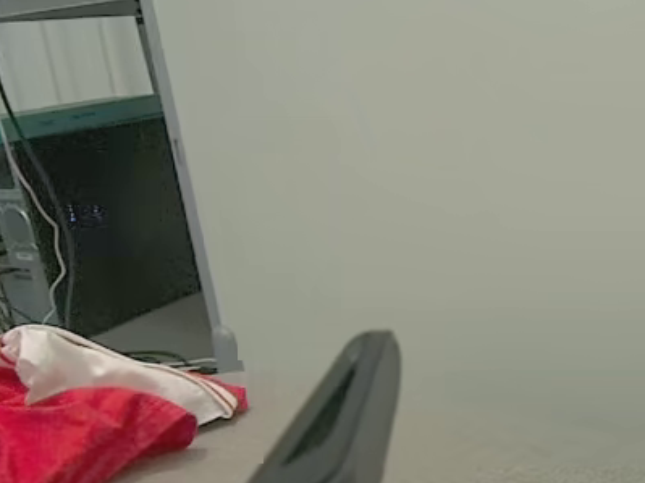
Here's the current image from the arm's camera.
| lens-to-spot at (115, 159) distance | 2089 millimetres |
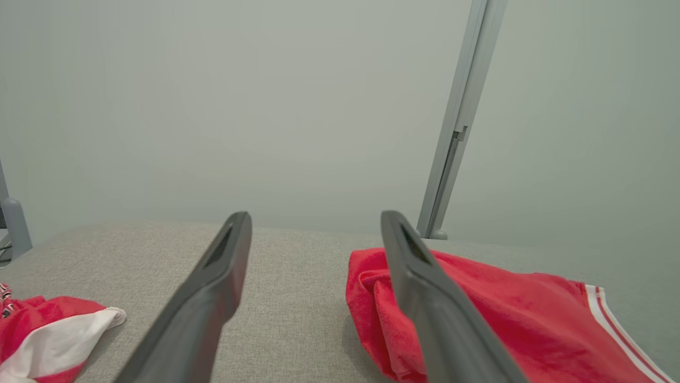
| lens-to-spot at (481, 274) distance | 261 millimetres |
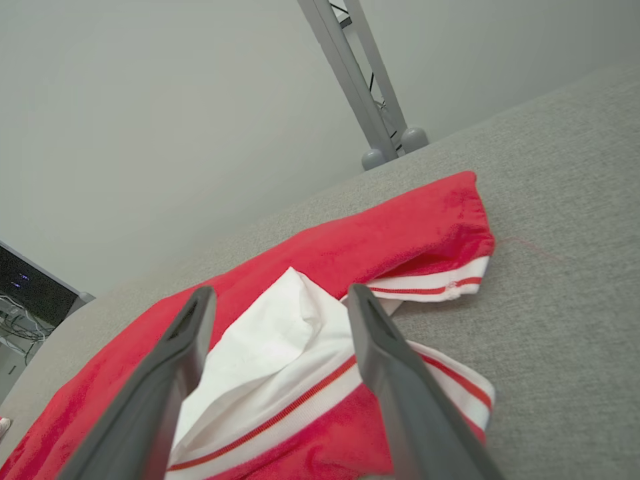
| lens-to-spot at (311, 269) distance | 188 millimetres |
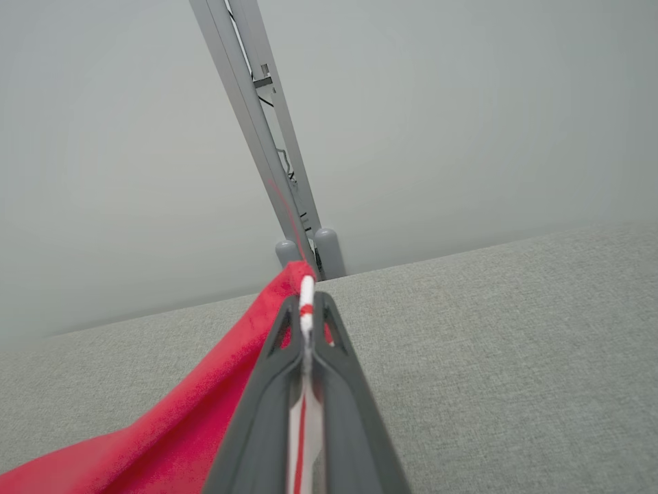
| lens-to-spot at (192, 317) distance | 309 millimetres |
